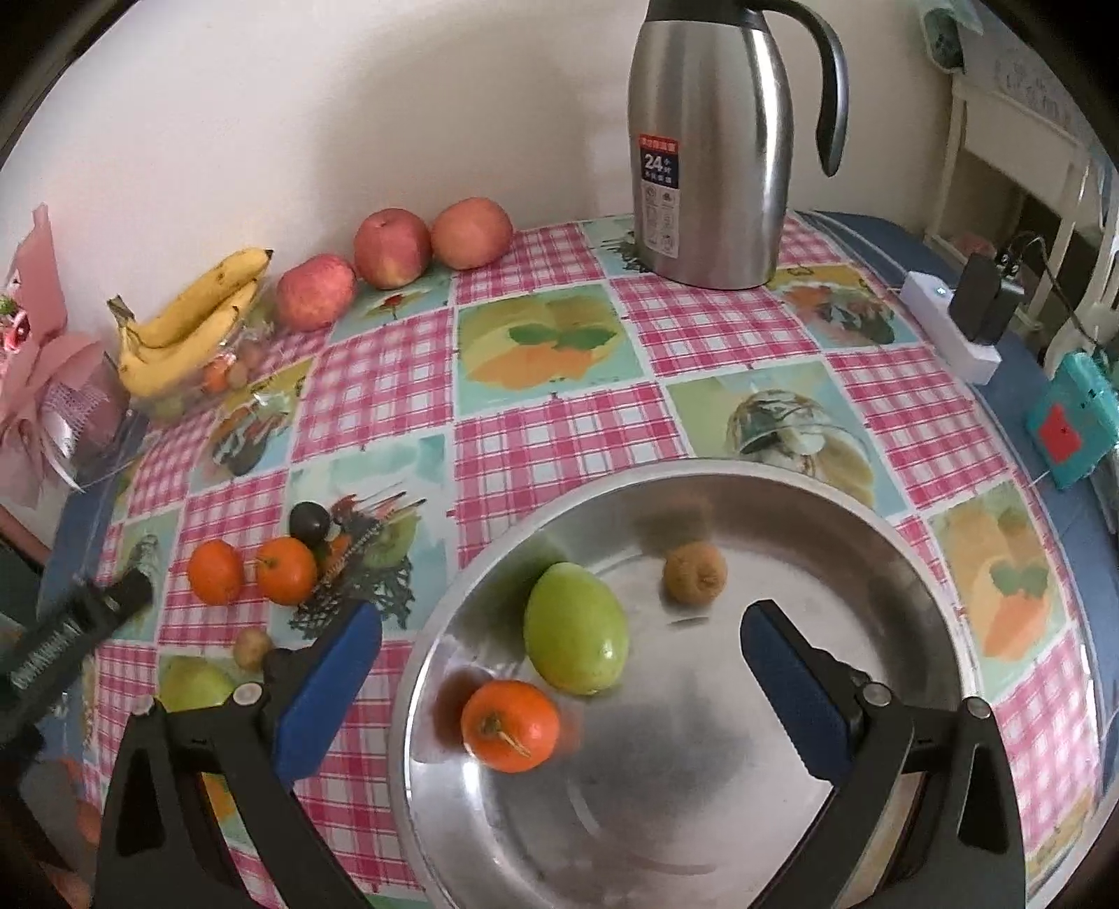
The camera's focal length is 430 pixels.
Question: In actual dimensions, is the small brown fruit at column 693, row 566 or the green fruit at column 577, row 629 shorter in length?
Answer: The small brown fruit.

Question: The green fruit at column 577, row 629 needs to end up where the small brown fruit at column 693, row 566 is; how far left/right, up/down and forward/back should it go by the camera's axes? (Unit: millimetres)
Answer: Right: 47 mm, then up: 19 mm, then forward: 16 mm.

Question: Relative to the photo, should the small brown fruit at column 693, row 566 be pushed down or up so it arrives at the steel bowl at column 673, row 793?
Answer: Down.

